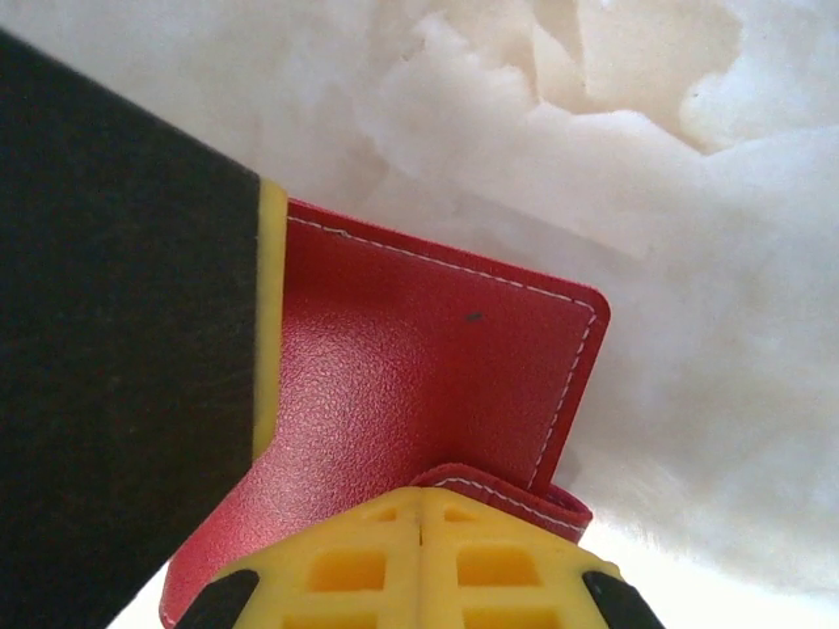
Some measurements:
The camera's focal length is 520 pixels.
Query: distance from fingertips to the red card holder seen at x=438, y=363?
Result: 0.030 metres
